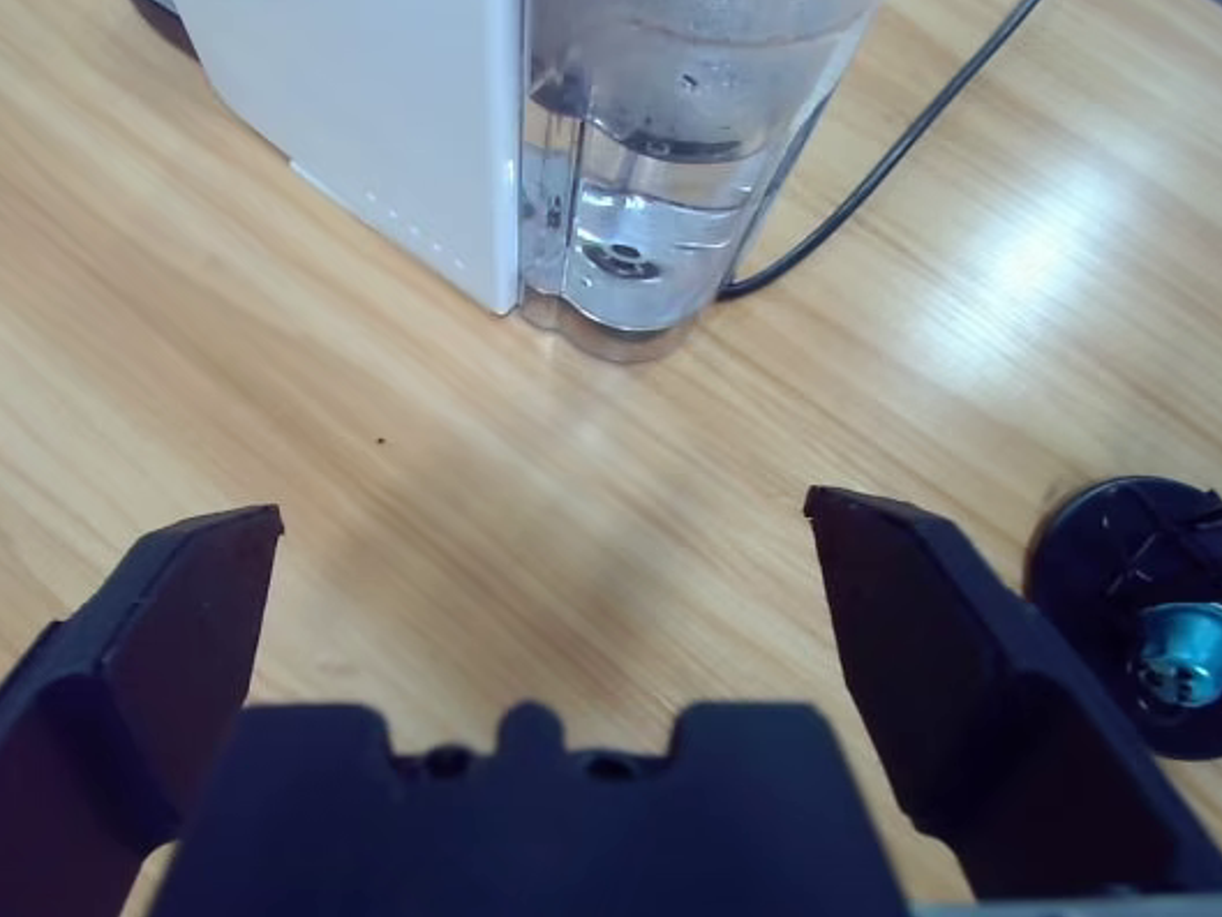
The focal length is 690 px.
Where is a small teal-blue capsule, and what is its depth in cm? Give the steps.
Position in the image: (1183, 647)
Opposite edges: (1188, 604), (1188, 707)
Apparent size = 707 − 604 = 103 px
Actual size ≈ 3.5 cm
Depth = focal length × actual size ÷ apparent size = 690 × 3.5 ÷ 103 = 23.4 cm
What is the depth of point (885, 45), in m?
0.337
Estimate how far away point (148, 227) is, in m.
0.301
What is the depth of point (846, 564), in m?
0.105
